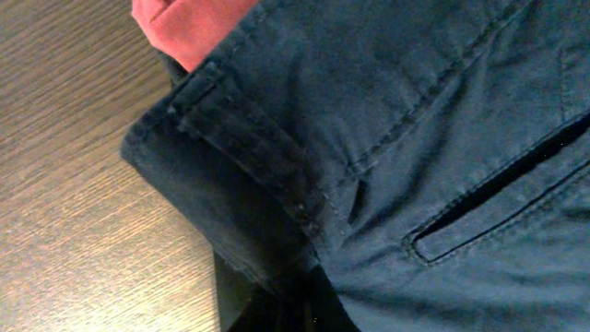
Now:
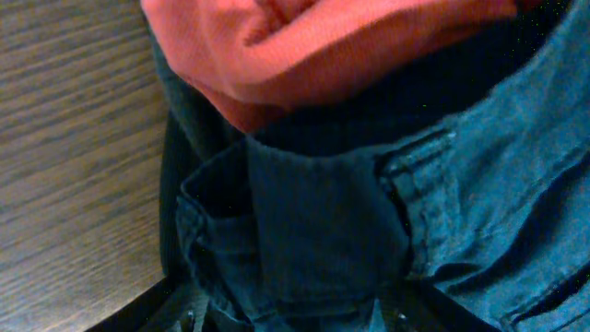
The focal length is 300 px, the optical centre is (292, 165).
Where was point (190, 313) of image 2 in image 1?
on the gripper
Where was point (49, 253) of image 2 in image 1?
[122, 163]
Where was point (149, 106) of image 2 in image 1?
[162, 74]
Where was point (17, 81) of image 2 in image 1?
[97, 69]
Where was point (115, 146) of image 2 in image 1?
[147, 100]
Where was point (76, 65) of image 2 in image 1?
[121, 56]
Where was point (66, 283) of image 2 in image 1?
[133, 181]
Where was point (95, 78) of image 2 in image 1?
[131, 62]
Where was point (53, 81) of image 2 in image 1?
[112, 67]
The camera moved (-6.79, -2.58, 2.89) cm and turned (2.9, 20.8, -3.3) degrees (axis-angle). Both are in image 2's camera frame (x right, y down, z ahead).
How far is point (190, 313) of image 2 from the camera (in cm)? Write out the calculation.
In image 1: it moves with the camera, so can't triangulate
Depth ≈ 8.1 cm
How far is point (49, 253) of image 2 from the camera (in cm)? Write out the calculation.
In image 1: (122, 163)
Lens distortion: small
Corrected for the turn = (122, 163) rotated by (-2.9, -20.8, 3.3) degrees = (-70, 163)
Disparity in x = -70 − 49 = -119 px
Pixels from centre = -70 − 292 = -362 px
Depth = (focal length × move right − pixels from centre × move ahead) / disparity = (300 × (-6.79) − (-362) × 2.89) / (-119) = (-2037 − (-1046.18)) / (-119) = -990.82 / (-119) = 8.3 cm
